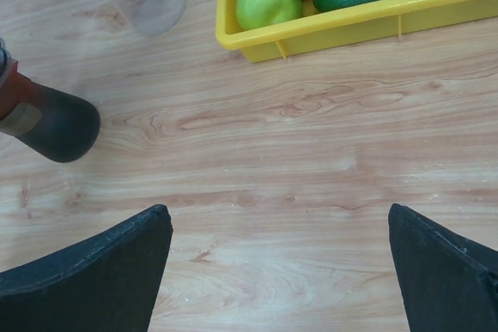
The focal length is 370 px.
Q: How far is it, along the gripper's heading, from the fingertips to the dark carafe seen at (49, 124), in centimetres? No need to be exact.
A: 23
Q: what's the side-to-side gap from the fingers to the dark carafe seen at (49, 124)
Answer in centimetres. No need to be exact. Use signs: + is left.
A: 26
